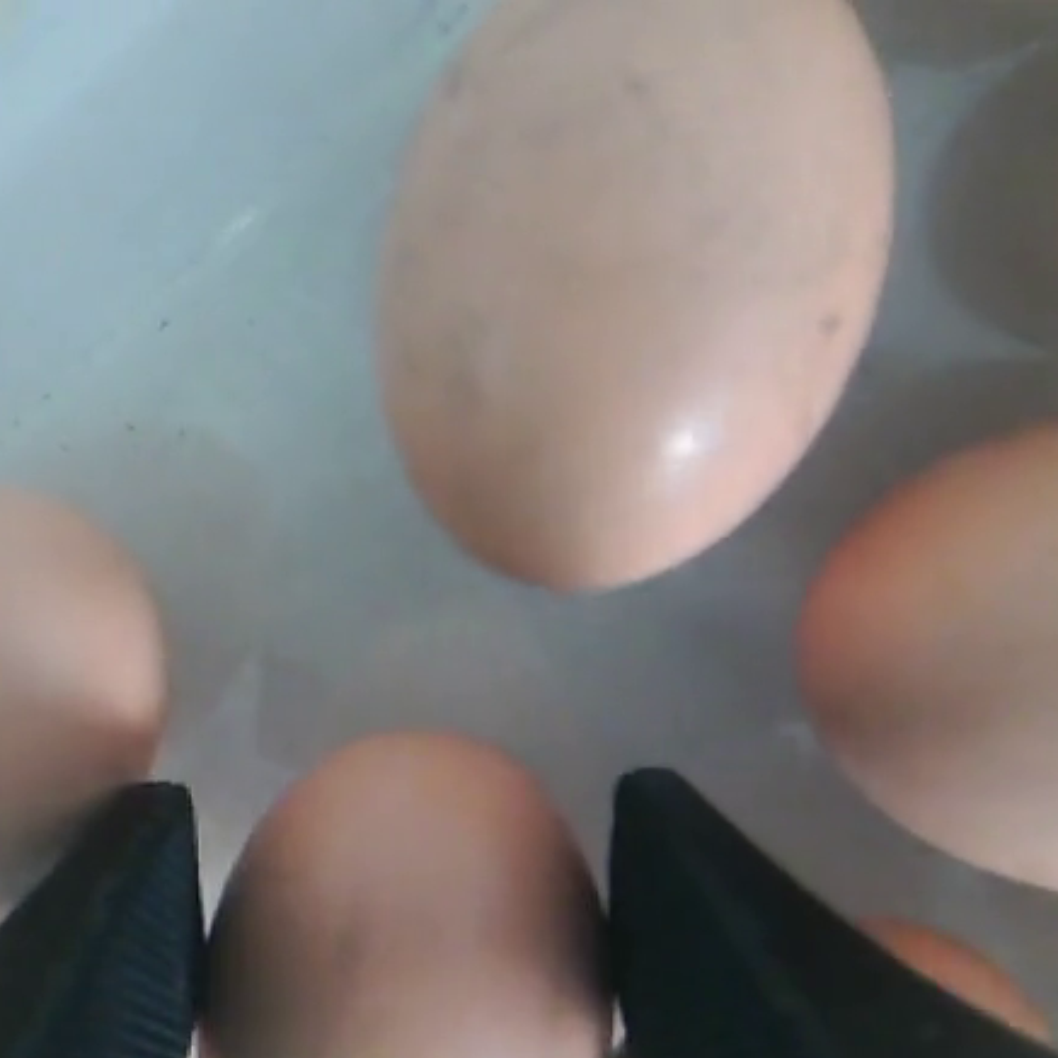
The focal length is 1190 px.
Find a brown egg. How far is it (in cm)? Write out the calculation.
Pixel: (407, 998)
Edges: (211, 947), (601, 947)
Size in pixels = 601 - 211 = 390 px
Real size: about 3.6 cm
Depth = focal length * real size / size in pixels = 1190 * 3.6 / 390 = 11.0 cm
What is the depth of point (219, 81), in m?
0.134
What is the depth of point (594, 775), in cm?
14.7
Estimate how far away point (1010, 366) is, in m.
0.129
